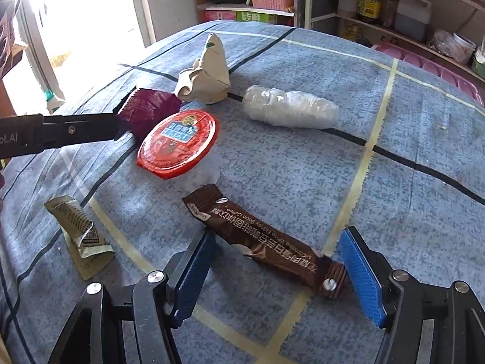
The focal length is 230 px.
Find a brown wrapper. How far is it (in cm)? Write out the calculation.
Pixel: (266, 244)
Edges: (253, 259), (273, 227)
Size in pixels = sqrt((273 - 253)^2 + (259 - 227)^2) = 38 px
Real size: about 1.8 cm
Distance = focal length * real size / size in pixels = 230 * 1.8 / 38 = 10.9 cm
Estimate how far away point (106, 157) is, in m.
0.16
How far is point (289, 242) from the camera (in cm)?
10.7
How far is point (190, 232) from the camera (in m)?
0.12
